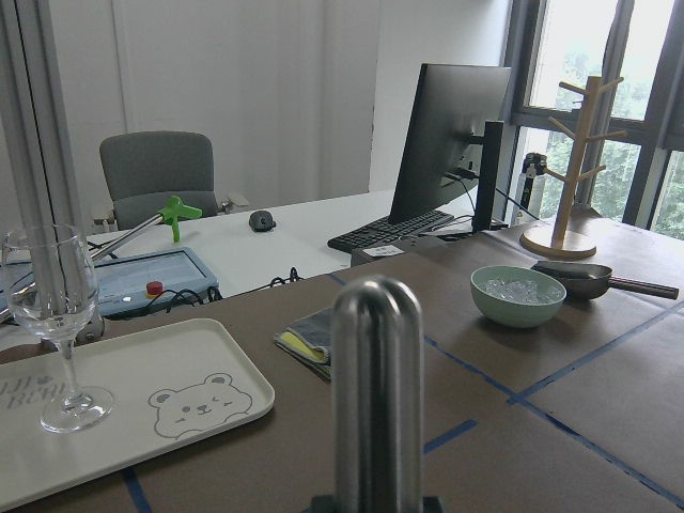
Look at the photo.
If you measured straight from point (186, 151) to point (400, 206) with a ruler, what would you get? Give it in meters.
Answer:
1.421 meters.
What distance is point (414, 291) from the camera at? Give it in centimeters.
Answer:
82.7 centimeters.
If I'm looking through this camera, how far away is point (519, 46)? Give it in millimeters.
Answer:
2813 millimeters.
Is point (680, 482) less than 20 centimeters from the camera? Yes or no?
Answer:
No.
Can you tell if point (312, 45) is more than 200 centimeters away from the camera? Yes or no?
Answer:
Yes.
